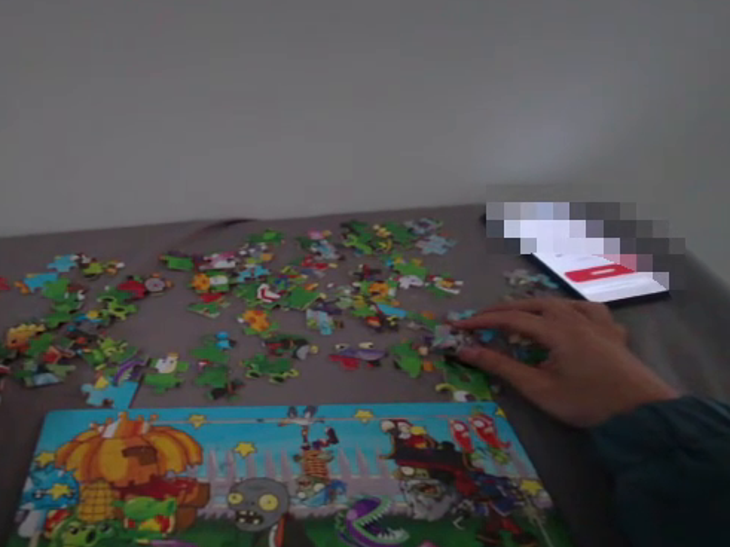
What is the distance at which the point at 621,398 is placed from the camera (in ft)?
0.99

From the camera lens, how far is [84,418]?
0.26m

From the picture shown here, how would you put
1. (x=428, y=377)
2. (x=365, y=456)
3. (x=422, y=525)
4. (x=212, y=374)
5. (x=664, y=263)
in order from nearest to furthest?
(x=422, y=525)
(x=365, y=456)
(x=212, y=374)
(x=428, y=377)
(x=664, y=263)

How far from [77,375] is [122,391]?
39 mm

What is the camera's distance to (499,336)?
0.40 metres

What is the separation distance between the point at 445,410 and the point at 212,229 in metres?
0.30

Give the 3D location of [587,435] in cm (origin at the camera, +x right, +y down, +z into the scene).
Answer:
(12.3, 12.5, 30.2)

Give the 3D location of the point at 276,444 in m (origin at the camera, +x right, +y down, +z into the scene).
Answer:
(-0.051, 0.141, 0.278)

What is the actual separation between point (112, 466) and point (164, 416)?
52 millimetres

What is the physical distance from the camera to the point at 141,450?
0.825 ft

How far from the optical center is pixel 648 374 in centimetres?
31.5

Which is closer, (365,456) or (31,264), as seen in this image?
(365,456)

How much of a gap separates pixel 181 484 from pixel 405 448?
14.1cm

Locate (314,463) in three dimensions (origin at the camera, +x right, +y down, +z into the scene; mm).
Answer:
(-27, 152, 272)

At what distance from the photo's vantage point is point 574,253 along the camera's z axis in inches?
19.16

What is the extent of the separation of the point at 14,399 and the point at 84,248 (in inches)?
8.29

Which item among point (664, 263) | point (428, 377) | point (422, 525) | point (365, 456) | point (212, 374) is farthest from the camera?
point (664, 263)

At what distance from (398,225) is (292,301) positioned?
16.6cm

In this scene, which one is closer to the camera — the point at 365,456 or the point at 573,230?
the point at 365,456

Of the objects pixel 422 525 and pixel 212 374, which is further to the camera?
pixel 212 374

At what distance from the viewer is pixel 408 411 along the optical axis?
1.059 ft

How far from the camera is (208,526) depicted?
0.727 feet

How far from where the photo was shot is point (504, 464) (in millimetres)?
300
